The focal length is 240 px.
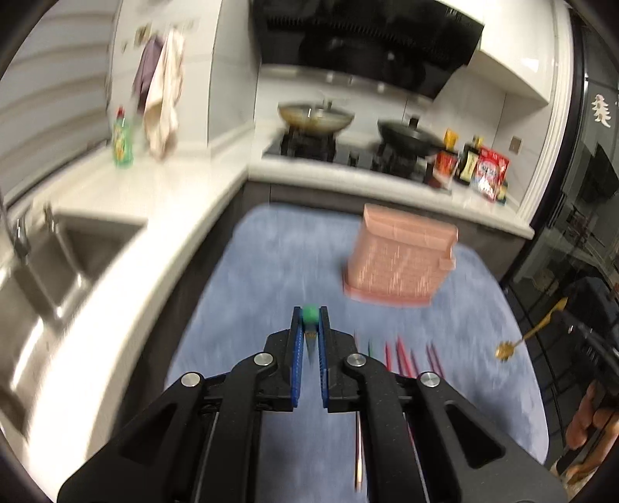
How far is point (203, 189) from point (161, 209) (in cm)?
12.6

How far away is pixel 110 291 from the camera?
25.6 centimetres

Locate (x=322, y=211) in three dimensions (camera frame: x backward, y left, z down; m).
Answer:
(-0.802, -0.042, -0.135)

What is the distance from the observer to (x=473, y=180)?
960mm

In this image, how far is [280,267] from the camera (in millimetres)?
442

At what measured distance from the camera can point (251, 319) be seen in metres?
0.34

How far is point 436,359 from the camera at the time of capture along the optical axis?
0.33m

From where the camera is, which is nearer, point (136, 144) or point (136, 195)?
point (136, 195)

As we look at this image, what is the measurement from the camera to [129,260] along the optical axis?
0.31 meters

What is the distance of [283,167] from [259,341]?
0.56 metres

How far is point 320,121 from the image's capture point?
77.5 cm

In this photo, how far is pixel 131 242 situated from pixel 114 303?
143 mm

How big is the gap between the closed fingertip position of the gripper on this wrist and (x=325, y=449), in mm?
215

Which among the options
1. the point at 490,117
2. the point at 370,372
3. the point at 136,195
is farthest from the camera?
the point at 490,117

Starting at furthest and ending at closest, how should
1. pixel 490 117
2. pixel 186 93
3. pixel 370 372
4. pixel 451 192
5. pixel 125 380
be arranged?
pixel 490 117 → pixel 451 192 → pixel 186 93 → pixel 125 380 → pixel 370 372

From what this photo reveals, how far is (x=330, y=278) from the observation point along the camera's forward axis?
0.44 meters

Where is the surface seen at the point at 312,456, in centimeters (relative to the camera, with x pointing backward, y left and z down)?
(-20.0, -0.2, 23.9)

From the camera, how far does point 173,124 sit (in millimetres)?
567

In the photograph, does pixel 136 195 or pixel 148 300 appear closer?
pixel 148 300

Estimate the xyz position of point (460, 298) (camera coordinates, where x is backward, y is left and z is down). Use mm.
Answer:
(-448, -336, 106)

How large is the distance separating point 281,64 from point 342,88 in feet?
1.08

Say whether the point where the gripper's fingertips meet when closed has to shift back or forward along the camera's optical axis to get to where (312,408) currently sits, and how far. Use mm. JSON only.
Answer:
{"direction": "forward", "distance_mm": 121}

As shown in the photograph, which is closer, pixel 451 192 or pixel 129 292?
pixel 129 292

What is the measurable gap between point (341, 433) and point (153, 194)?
2.036 ft

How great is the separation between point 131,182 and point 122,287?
43.8cm

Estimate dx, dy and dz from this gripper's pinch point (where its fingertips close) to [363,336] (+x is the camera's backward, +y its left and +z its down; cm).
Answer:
(-22.1, -8.3, 9.8)

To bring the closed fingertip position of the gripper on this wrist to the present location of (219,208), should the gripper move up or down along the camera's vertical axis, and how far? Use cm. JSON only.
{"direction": "up", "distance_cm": 13.5}
